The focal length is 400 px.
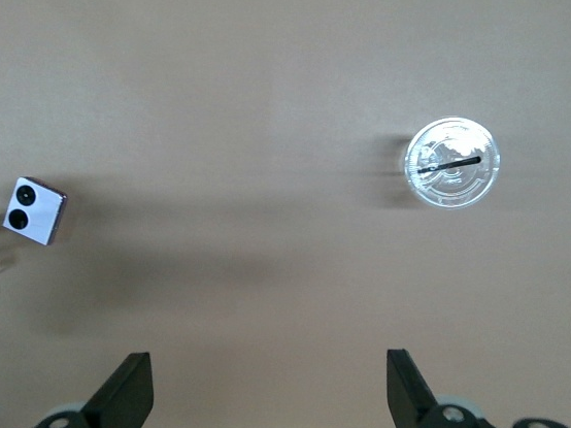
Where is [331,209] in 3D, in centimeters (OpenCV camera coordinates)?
(6.7, -0.6, 57.9)

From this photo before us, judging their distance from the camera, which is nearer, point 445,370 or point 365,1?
point 365,1

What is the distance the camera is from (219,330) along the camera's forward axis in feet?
2.050

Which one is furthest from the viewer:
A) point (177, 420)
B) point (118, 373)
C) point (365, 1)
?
point (177, 420)

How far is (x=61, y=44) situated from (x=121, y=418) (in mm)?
622

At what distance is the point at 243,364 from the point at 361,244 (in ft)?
0.867

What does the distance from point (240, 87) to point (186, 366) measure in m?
0.440

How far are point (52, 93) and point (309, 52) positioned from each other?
1.269 ft

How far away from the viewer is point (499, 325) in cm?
57.8

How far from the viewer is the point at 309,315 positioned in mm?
605

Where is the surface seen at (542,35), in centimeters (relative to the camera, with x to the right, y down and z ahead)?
(34.3, -23.8, 51.7)

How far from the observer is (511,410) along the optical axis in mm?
595

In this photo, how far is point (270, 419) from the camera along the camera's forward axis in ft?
2.092

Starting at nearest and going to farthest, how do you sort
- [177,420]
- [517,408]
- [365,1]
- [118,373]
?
[118,373] < [365,1] < [517,408] < [177,420]

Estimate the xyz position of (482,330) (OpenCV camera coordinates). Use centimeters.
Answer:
(29.3, 17.3, 58.2)

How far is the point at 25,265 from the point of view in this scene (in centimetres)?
64.3

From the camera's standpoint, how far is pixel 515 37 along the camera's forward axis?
20.49 inches

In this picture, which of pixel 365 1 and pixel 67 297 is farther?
pixel 67 297

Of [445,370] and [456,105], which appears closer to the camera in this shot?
[456,105]

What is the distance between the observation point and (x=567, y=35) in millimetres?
513

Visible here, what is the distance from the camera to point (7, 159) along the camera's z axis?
61.9cm

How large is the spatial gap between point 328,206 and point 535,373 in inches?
15.74

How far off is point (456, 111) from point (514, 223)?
17.9 centimetres
